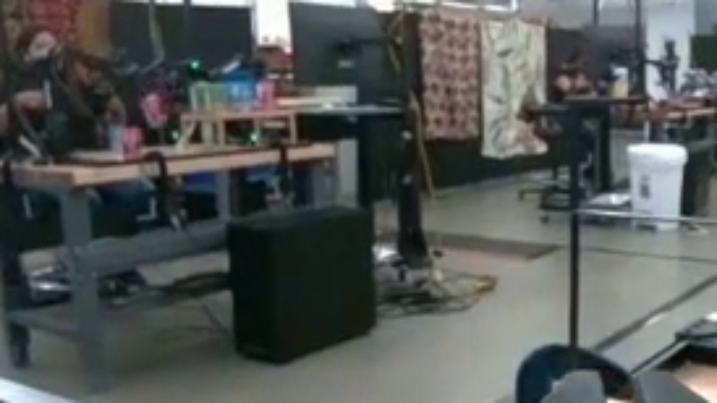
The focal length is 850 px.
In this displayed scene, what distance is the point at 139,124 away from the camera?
390.1cm

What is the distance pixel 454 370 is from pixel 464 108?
8.026ft

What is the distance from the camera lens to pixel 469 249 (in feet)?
18.24

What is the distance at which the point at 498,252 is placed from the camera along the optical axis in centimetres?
548.8

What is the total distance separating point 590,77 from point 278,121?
2.22 metres

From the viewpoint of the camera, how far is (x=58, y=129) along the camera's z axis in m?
3.82

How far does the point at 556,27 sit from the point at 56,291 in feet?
10.60

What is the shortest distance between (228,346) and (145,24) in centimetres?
188.2

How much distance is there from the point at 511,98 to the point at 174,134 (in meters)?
2.42

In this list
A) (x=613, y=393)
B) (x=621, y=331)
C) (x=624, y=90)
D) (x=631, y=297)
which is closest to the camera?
(x=613, y=393)

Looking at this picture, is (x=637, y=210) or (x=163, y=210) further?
(x=637, y=210)

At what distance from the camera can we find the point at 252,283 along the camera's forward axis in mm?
3755

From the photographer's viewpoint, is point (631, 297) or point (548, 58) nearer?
point (631, 297)

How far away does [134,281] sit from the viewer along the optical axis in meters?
4.22

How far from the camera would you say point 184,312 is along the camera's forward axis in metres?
4.54

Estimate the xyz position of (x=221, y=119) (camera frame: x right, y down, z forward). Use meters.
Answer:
(-0.583, -0.360, 4.052)

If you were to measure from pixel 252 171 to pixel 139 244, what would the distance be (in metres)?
0.80

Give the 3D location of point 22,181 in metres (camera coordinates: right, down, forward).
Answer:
(-1.265, -0.064, 3.655)

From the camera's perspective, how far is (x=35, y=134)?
3890 mm

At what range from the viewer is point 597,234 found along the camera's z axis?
229.03 inches

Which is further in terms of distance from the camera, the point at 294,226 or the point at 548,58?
the point at 548,58

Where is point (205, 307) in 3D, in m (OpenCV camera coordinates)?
(-0.742, 0.541, 4.513)

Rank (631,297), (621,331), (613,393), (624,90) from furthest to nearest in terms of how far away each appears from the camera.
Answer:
(624,90)
(631,297)
(621,331)
(613,393)
